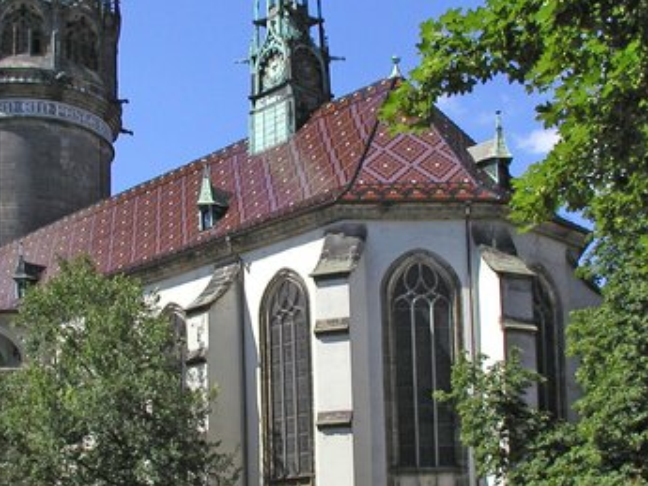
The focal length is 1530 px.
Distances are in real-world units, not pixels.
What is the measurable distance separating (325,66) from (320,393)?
12047 mm

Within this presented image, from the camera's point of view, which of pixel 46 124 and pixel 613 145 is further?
pixel 46 124

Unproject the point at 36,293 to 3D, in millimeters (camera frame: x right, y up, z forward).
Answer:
(-6214, -1097, 32924)

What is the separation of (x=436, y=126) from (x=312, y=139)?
12.0ft

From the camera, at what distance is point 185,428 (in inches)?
1234

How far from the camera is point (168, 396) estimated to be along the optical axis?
103ft

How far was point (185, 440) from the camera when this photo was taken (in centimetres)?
3130

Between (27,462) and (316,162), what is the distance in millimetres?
12381

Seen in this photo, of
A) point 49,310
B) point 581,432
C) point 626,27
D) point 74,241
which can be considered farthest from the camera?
point 74,241

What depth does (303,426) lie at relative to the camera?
36511mm

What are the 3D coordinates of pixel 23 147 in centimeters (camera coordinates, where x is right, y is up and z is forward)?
(-1110, 354, 5619)

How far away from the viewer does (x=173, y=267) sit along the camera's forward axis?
41.7m

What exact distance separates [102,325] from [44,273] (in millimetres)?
18228

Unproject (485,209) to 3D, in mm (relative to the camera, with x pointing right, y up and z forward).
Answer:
(3808, 798, 36110)

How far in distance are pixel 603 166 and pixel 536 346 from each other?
24588 millimetres

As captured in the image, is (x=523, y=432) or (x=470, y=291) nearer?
(x=523, y=432)

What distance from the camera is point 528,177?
522 inches

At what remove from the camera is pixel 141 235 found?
148 ft

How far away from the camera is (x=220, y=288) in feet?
127

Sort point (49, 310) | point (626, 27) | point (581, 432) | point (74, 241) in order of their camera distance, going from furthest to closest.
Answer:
1. point (74, 241)
2. point (49, 310)
3. point (581, 432)
4. point (626, 27)

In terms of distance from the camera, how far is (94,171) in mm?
57593

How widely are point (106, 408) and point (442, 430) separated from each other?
8640 mm

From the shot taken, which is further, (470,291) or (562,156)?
(470,291)
